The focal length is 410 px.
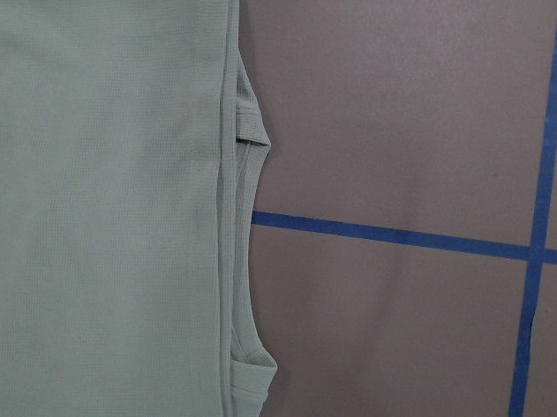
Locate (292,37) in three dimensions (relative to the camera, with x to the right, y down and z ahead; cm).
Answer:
(1.0, -12.7, 30.2)

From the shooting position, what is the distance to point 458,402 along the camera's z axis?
0.28 meters

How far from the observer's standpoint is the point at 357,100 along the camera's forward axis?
0.30 metres

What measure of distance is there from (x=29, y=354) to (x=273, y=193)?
8.69 inches

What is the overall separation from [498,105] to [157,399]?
0.32m

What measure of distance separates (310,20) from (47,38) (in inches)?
8.07

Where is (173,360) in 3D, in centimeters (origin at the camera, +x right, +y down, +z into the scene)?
(-7.6, 11.1, 29.8)

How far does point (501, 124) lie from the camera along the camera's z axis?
287mm

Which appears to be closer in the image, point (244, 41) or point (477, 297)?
point (477, 297)

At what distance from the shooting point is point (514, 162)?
28.6 cm

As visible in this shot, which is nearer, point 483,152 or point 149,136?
point 483,152

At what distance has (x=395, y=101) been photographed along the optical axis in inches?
11.58

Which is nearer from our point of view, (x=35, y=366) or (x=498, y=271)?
(x=498, y=271)

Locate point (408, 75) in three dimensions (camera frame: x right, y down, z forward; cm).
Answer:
(9.4, -9.6, 29.4)

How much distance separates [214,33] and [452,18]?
174 mm

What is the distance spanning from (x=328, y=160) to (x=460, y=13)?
0.14m

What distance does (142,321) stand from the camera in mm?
300

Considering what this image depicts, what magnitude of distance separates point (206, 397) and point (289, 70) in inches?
9.66

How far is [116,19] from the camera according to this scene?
12.35 inches

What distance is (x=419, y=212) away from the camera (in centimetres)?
29.0

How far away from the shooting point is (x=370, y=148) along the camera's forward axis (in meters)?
0.29
